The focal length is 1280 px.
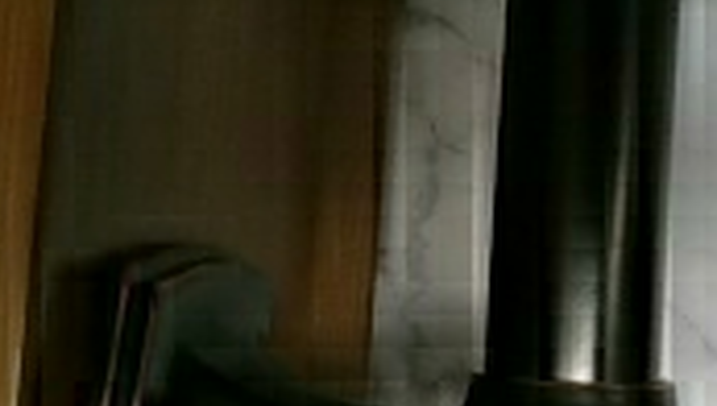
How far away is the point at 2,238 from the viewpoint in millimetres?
112

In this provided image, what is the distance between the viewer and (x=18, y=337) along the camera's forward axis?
0.109 meters

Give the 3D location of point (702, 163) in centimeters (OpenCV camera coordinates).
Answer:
(6.2, -0.7, 22.6)

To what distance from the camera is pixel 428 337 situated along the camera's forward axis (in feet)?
0.763

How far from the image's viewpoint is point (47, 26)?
4.37 inches

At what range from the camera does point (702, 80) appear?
22.7 centimetres

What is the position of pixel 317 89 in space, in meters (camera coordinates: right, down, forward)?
(-0.006, -0.017, 0.196)

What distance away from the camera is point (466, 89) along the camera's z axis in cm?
23.5

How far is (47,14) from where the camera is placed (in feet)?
0.365

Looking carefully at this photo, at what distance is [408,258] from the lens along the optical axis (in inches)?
9.24

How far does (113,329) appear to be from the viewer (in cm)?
12.9

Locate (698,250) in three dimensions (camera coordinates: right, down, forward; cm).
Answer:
(6.1, 0.9, 22.5)
